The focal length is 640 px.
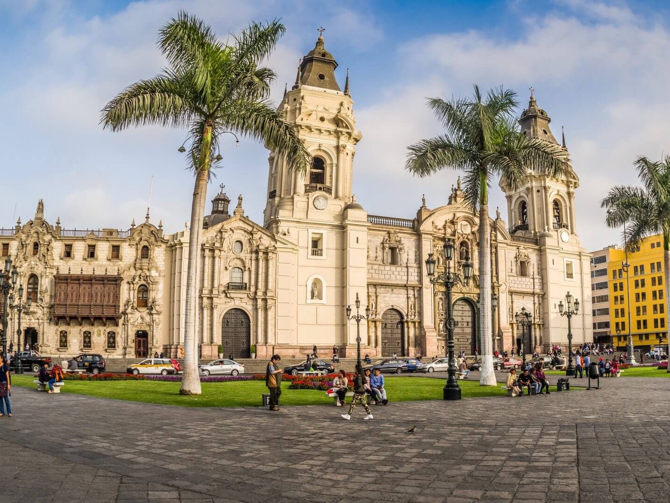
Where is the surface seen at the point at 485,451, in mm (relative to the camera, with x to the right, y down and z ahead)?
(2534, 3364, 10608)

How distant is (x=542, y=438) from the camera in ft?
38.8

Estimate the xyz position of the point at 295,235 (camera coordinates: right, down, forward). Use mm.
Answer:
(-3136, -1241, 51067)

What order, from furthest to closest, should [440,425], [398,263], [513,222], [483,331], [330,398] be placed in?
[513,222] → [398,263] → [483,331] → [330,398] → [440,425]

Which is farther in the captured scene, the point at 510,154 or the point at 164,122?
the point at 510,154

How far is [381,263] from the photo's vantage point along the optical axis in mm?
53453

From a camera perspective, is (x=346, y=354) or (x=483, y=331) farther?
(x=346, y=354)

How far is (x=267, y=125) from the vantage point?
75.9 ft

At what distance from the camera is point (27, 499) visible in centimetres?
775

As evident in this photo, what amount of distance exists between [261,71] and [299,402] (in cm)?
1175

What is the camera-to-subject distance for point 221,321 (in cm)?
4839

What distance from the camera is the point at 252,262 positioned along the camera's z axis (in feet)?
163

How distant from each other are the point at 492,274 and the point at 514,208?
11033 mm

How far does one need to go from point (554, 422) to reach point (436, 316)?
132 feet

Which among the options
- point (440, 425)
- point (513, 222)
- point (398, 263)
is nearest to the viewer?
point (440, 425)

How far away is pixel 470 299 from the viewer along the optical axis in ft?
185

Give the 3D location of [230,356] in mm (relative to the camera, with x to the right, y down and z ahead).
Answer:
(-7645, 7680, 47272)

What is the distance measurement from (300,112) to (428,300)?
1912 cm

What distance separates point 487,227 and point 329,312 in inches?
992

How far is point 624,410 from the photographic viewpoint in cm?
1646

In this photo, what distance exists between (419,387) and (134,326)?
29.0 m

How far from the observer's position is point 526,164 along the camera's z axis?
92.9 ft

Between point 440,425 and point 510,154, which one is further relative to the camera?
point 510,154
